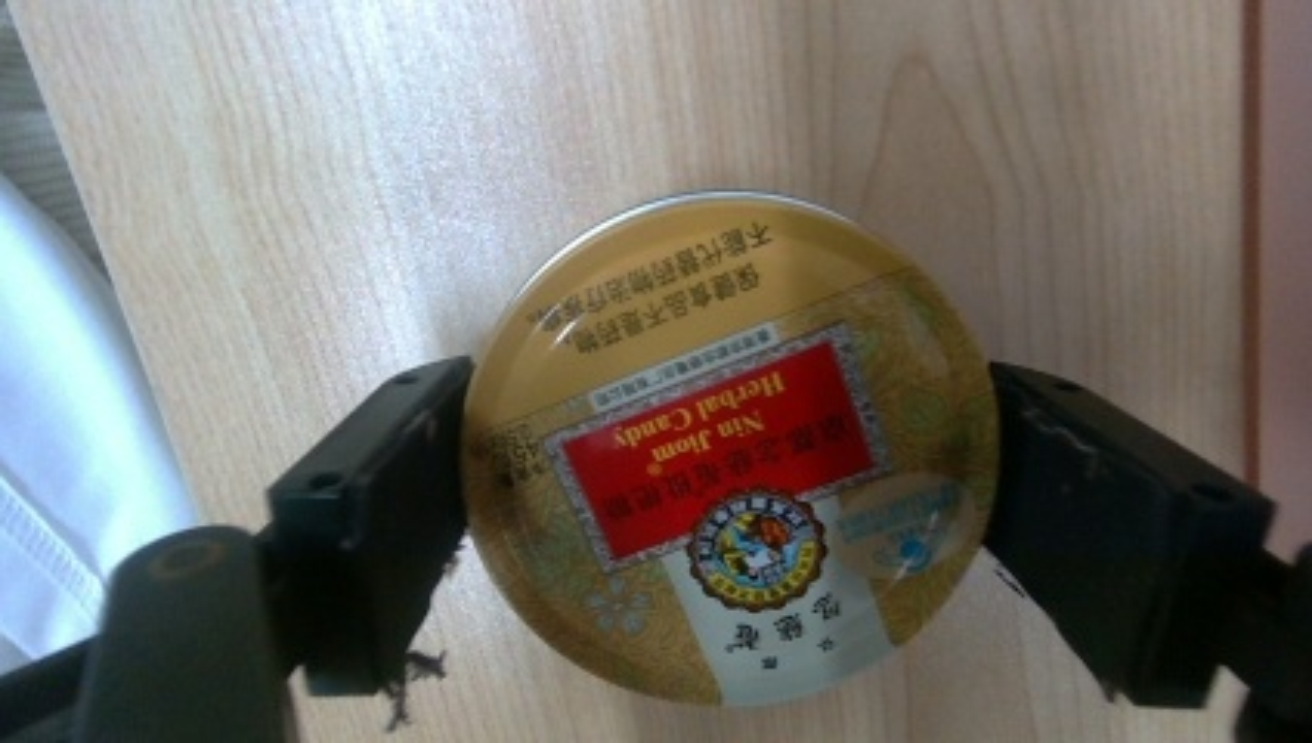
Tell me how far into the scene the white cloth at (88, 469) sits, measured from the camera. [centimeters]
approx. 16.3 cm
